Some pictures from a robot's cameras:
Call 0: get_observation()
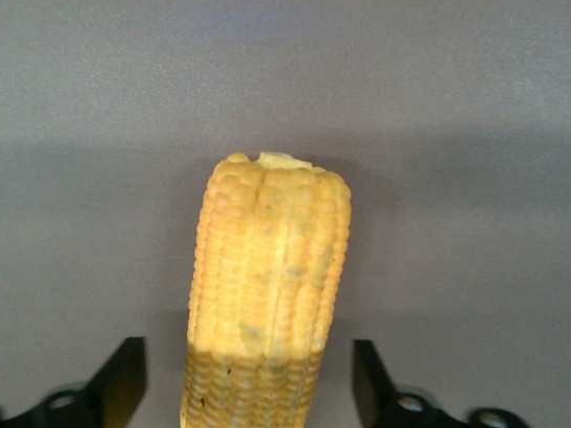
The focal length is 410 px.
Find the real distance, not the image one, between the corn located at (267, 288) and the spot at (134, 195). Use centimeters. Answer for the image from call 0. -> 7.8cm or so.
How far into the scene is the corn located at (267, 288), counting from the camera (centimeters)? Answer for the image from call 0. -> I'd estimate 12.4cm.
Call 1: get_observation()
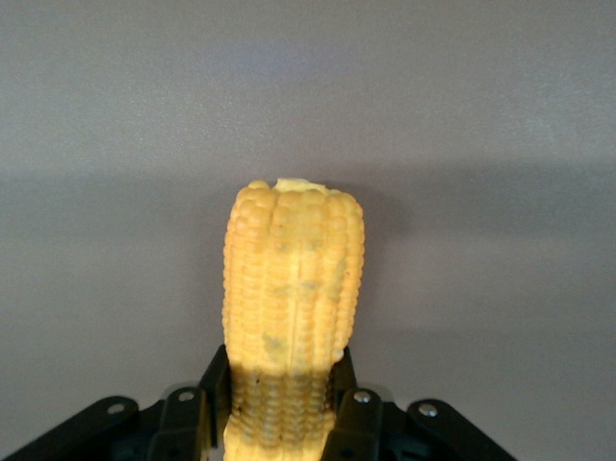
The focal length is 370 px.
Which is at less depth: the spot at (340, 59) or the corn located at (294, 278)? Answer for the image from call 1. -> The corn located at (294, 278) is nearer.
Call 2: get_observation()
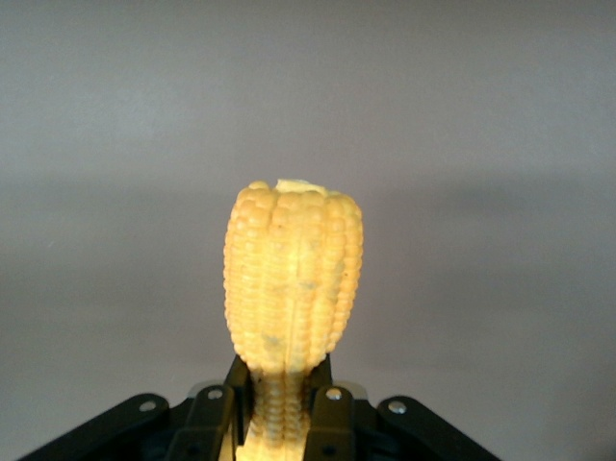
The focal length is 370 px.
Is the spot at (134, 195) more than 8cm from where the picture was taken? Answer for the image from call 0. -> Yes.
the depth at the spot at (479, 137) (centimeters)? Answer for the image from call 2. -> The spot at (479, 137) sits about 29.9cm away.
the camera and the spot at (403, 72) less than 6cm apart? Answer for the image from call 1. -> No.
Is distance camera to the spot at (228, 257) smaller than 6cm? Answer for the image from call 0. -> No.
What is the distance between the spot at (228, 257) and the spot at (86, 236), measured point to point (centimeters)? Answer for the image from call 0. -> I'd say 8.3cm.
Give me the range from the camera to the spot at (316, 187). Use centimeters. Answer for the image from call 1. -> 13.5cm or so.
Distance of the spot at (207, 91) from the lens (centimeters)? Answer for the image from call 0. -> Its depth is about 15.5cm.
